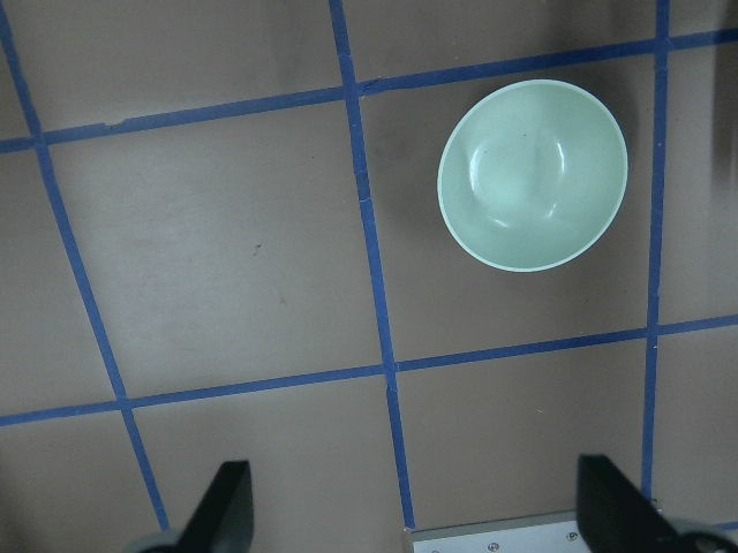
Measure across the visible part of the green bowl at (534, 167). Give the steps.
Physical span ≈ 13.5 cm
Opposite edges: (438, 175), (626, 175)
Apparent span = 626 - 438 = 188 px
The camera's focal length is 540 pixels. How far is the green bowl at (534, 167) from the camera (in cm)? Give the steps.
Distance from the camera = focal length · physical span / apparent span = 540 · 13.5 / 188 = 38.8 cm
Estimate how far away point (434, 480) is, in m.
0.525
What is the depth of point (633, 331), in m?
0.479
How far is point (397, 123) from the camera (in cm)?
41.6
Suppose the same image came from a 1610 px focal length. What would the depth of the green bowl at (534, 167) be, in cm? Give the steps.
Distance from the camera = focal length · physical span / apparent span = 1610 · 13.5 / 188 = 115.6 cm
